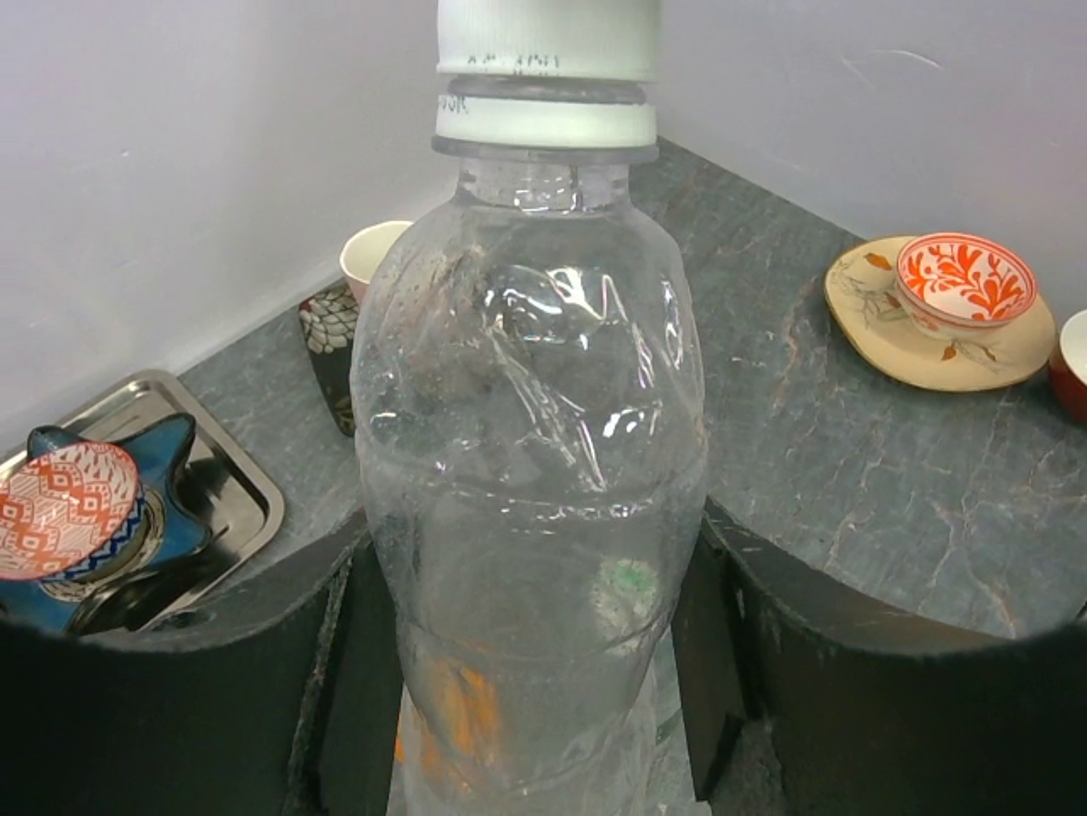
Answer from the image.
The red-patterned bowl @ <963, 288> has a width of 0.12 metres.
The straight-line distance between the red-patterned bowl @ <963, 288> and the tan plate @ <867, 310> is 0.09 metres.
